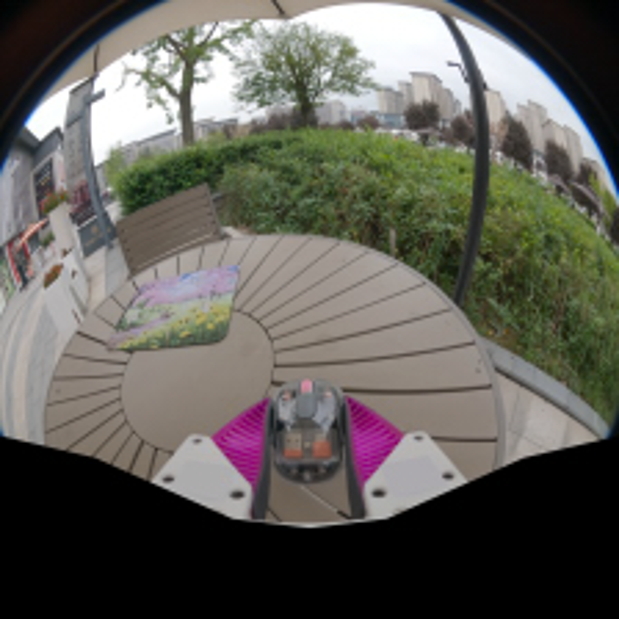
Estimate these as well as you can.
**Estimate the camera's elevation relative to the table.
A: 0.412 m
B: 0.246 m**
B

